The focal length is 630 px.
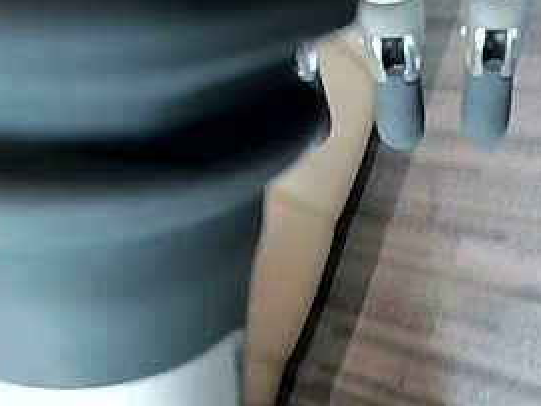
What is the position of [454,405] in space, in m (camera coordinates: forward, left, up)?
(0.666, -0.207, -0.227)

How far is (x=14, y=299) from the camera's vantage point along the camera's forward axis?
0.221ft

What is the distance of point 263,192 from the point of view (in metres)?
0.074

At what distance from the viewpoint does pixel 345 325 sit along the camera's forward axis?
79.6cm

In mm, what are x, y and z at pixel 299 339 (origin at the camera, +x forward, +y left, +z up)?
(835, -41, -184)

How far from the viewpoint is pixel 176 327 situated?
7.3cm

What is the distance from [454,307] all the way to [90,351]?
0.685m

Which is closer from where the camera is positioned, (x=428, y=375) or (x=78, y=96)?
(x=78, y=96)

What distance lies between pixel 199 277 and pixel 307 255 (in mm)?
688

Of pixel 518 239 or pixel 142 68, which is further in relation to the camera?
pixel 518 239

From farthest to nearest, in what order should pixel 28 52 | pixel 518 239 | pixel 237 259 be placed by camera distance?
pixel 518 239, pixel 237 259, pixel 28 52

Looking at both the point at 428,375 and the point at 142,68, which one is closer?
the point at 142,68

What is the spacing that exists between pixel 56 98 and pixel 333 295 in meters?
0.785

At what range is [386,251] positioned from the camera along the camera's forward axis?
793 millimetres

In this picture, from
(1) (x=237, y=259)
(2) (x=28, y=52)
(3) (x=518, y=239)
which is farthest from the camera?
(3) (x=518, y=239)

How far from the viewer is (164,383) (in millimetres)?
75

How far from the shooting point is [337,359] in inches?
30.92

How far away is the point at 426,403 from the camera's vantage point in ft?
2.254

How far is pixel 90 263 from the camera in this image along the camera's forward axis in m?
0.066

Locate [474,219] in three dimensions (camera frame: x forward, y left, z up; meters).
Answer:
(0.726, -0.246, -0.019)

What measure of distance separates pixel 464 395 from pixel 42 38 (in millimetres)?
688
